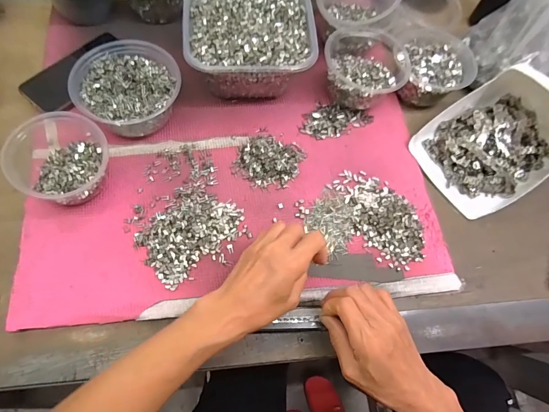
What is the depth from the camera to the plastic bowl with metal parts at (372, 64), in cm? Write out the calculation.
Edges: (326, 69), (410, 69)
Actual span across the view: about 12.1 cm
Span in the image = 410 - 326 = 84 px
Focal length: about 330 px
Distance = focal length * actual span / span in the image = 330 * 12.1 / 84 = 47.5 cm
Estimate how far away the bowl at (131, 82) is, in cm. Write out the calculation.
Edges: (67, 86), (181, 86)
Actual span across the view: about 15.5 cm
Span in the image = 181 - 67 = 114 px
Distance = focal length * actual span / span in the image = 330 * 15.5 / 114 = 44.9 cm
